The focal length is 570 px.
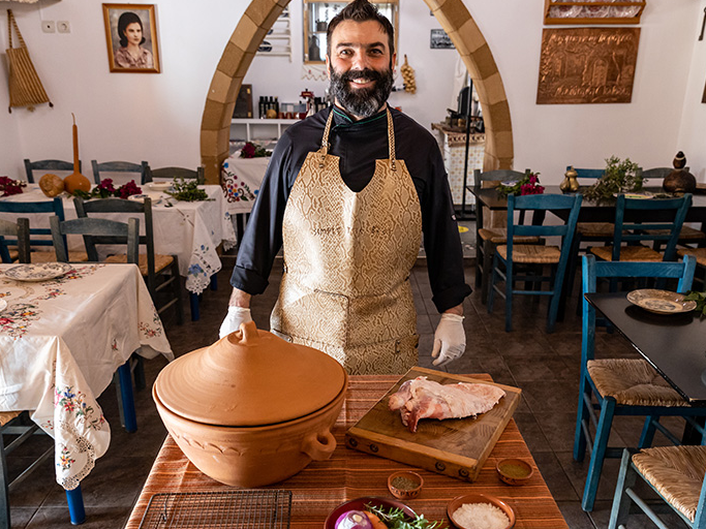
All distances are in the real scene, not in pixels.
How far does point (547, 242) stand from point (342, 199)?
14.2 feet

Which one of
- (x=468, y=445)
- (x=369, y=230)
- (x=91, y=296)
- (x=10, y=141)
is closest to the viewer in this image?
(x=468, y=445)

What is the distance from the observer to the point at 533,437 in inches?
105

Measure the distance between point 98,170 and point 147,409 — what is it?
2.66m

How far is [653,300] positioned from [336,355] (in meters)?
1.38

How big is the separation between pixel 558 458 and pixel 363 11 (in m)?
2.03

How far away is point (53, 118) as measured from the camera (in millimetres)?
5120

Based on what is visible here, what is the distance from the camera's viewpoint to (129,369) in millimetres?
2605

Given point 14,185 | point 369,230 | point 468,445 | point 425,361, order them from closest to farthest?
point 468,445
point 369,230
point 425,361
point 14,185

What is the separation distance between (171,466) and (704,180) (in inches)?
196

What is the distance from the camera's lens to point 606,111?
16.5 ft

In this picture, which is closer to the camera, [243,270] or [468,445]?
[468,445]

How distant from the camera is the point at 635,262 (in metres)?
2.36

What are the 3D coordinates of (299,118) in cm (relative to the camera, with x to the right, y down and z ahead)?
(-67, -182, 716)

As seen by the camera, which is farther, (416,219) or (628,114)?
(628,114)

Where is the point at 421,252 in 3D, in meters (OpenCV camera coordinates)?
(0.67, -0.12, 5.64)

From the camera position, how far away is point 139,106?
16.7 ft

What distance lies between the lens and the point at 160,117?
201 inches

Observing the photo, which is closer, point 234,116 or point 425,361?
point 425,361

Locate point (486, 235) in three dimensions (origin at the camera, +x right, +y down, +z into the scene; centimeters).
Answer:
(102, -22, 440)

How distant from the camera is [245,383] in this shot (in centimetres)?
92

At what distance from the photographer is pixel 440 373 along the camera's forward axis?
52.0 inches

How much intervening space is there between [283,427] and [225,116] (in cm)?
469
